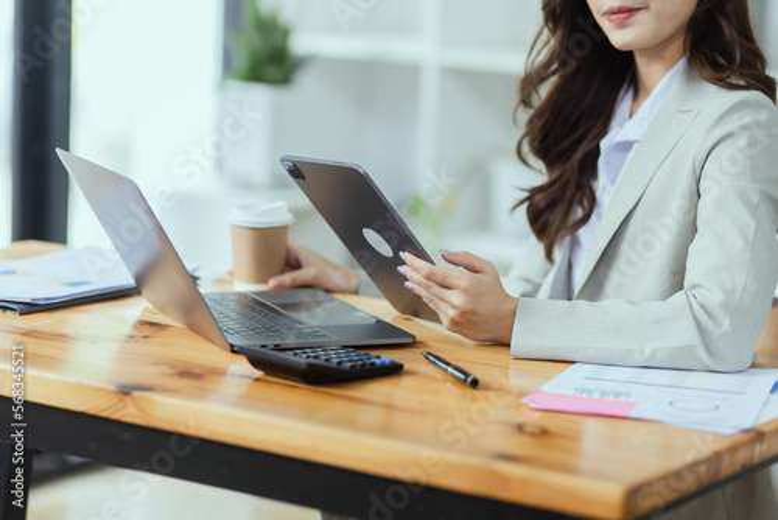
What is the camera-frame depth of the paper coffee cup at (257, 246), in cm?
232.5
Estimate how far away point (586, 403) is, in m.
1.82
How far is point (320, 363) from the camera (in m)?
1.86
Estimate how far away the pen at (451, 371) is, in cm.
191.3
